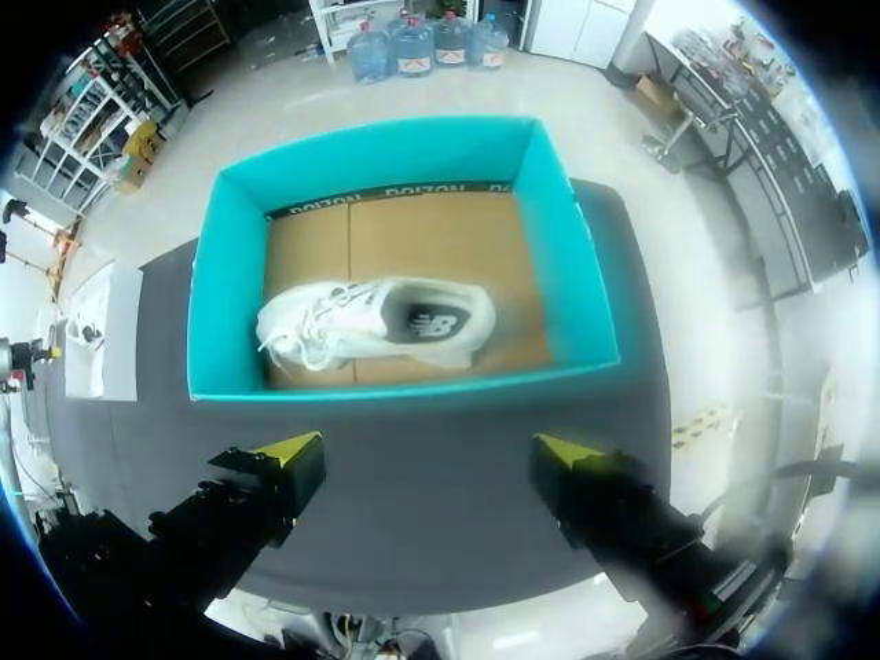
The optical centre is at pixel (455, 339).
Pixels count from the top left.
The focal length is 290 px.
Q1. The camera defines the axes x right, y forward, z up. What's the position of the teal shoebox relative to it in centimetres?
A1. [-3.0, 31.8, 22.2]

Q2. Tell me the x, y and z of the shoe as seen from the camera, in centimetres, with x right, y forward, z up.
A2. [-11.3, 27.9, 0.7]

